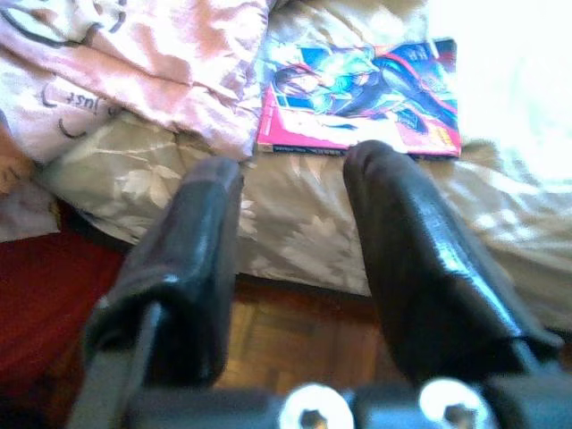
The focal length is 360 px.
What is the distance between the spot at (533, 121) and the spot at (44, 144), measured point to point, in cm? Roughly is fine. 55cm
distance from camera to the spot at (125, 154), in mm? 433mm
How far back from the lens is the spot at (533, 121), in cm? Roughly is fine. 38cm
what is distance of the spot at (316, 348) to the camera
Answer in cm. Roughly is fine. 72cm
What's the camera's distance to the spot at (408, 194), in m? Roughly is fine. 0.07m
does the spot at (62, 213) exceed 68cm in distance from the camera no
